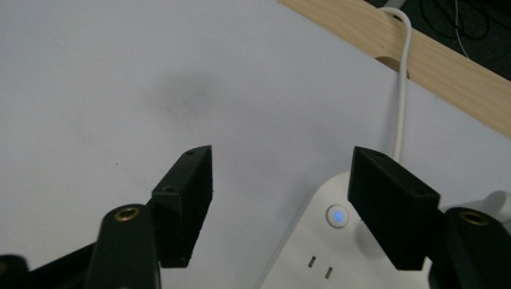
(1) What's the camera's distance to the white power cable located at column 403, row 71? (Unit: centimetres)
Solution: 26.9 cm.
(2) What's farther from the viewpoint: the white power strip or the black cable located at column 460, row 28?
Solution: The black cable.
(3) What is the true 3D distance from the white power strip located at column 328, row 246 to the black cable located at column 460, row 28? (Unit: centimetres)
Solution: 125.6 cm.
